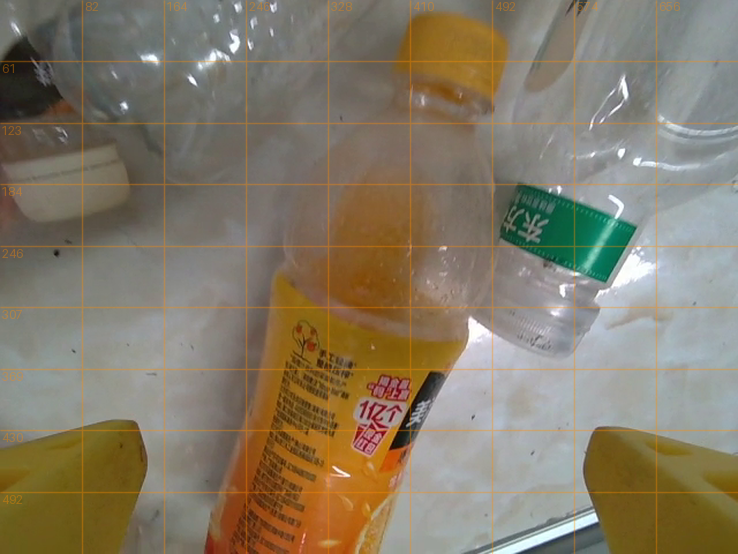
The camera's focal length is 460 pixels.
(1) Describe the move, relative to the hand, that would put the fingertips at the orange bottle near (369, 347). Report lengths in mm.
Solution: right 1 mm / up 5 mm / forward 29 mm
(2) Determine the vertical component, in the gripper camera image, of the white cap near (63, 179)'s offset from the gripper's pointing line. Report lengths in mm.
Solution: up 41 mm
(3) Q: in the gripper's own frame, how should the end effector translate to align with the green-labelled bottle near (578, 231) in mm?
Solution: right 62 mm / up 27 mm
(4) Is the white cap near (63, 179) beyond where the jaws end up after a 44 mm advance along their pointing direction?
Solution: yep
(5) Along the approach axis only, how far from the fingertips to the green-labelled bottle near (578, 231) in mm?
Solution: 56 mm
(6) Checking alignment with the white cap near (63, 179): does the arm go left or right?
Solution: left
